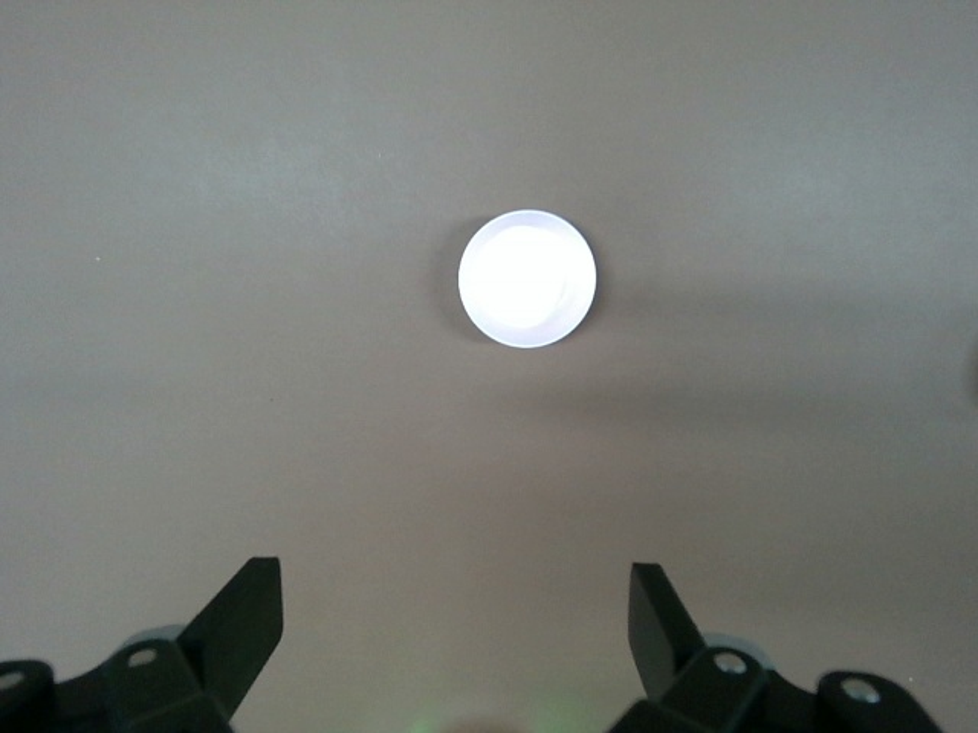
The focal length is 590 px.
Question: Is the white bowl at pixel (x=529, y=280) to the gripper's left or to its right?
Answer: right

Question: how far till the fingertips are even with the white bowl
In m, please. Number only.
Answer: 0.401

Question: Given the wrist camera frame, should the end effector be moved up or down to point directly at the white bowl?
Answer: up

